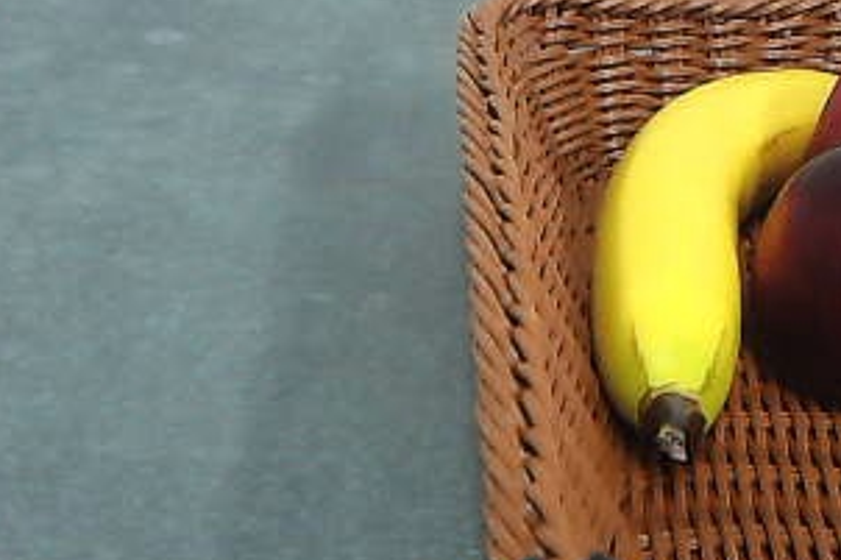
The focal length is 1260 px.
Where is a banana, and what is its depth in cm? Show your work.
Location: (717, 151)
Endpoints: (599, 215), (739, 262)
Size in pixels = √((739 − 599)² + (262 − 215)²) = 148 px
Real size ≈ 3.9 cm
Depth = focal length × real size / size in pixels = 1260 × 3.9 / 148 = 33.2 cm
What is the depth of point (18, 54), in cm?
50.6
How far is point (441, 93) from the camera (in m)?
0.501
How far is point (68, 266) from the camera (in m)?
0.378
